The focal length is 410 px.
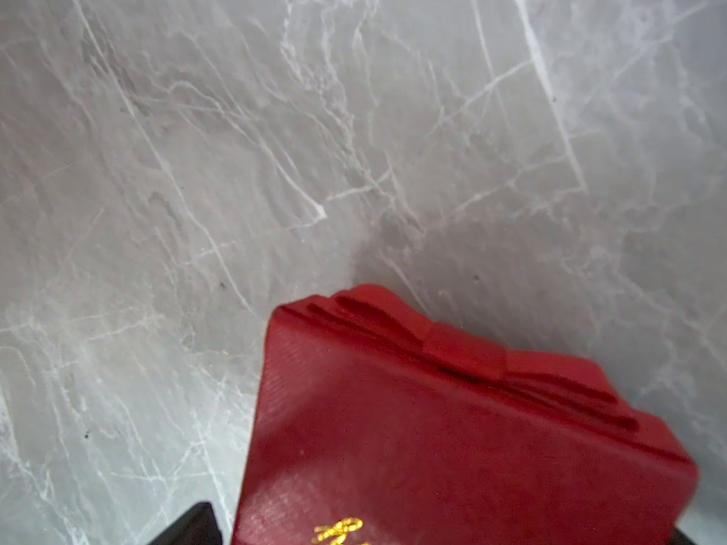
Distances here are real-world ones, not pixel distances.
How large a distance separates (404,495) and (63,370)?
0.458 feet

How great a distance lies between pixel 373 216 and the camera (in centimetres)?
11.4

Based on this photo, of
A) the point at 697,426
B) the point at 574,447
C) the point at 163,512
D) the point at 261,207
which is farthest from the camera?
the point at 163,512

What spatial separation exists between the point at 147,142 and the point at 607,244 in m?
0.136

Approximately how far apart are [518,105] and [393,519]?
9.2cm

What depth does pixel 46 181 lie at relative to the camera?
15.2 cm

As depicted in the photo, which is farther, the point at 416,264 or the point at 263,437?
the point at 416,264

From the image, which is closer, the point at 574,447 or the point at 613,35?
the point at 574,447

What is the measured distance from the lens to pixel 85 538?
0.540 feet

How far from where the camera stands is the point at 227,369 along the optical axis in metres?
0.136

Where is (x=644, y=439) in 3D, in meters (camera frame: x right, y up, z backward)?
(0.051, -0.028, -0.066)

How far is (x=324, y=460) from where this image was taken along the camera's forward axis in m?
0.081

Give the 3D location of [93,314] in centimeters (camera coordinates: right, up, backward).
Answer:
(-9.0, -1.4, -15.2)

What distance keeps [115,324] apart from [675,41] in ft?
0.582

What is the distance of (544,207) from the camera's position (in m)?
0.099

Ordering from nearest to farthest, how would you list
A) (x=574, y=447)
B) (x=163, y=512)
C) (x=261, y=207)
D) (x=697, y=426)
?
(x=574, y=447) < (x=697, y=426) < (x=261, y=207) < (x=163, y=512)

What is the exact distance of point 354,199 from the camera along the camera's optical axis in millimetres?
116

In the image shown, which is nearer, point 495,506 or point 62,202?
point 495,506

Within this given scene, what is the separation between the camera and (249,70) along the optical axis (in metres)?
0.123

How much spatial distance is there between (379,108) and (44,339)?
141 millimetres

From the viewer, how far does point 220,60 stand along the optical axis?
0.413 feet

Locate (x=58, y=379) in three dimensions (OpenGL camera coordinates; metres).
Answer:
(-0.107, -0.036, -0.160)

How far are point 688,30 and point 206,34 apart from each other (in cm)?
12.5
